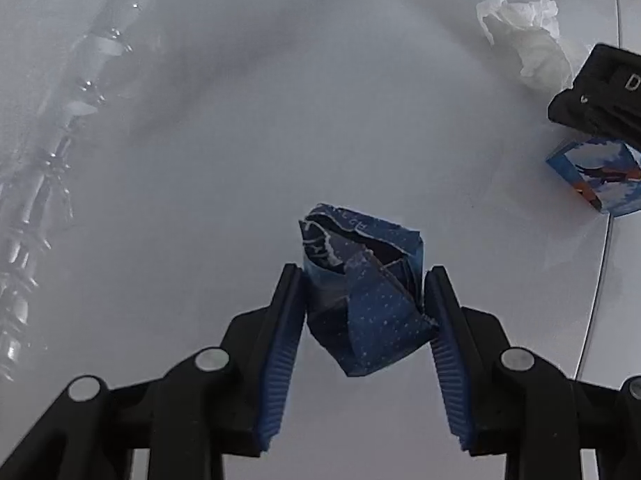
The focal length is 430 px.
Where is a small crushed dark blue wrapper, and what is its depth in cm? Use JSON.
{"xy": [364, 274], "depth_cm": 10.2}
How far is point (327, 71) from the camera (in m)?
0.194
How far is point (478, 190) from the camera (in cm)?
19.4
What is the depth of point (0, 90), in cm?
15.0
